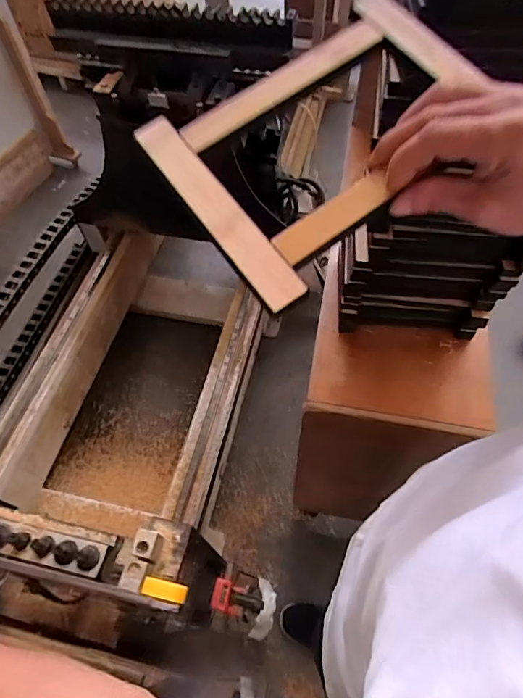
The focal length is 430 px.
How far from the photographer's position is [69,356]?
60.83 inches

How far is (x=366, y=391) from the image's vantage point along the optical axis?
725 mm

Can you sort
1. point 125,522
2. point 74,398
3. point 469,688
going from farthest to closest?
point 74,398 > point 125,522 > point 469,688

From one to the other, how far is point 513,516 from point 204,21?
4.723ft

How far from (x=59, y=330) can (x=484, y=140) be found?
1596 mm

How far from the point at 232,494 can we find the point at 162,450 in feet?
1.019

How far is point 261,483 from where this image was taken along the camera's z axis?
1542 millimetres

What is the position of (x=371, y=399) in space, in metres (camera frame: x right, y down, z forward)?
(0.183, 0.084, 0.716)

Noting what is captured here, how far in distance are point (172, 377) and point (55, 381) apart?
17.88 inches

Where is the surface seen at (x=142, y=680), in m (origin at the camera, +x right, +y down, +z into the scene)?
(-0.219, 0.612, 0.815)

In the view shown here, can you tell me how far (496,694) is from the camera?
0.159 m

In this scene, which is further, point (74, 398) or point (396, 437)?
point (74, 398)

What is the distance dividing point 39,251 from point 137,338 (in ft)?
1.647

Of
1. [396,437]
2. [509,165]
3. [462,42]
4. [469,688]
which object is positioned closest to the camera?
[469,688]

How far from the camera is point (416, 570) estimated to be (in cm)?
25.2

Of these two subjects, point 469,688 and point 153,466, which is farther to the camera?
point 153,466

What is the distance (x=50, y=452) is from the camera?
1.455 meters

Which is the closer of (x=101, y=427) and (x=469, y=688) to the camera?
(x=469, y=688)

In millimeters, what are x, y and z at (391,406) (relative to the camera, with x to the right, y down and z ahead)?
(215, 95, 711)

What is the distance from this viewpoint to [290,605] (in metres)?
1.321

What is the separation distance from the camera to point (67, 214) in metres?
1.790

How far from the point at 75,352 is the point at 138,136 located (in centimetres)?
140.1

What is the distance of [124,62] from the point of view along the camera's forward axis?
1324 mm
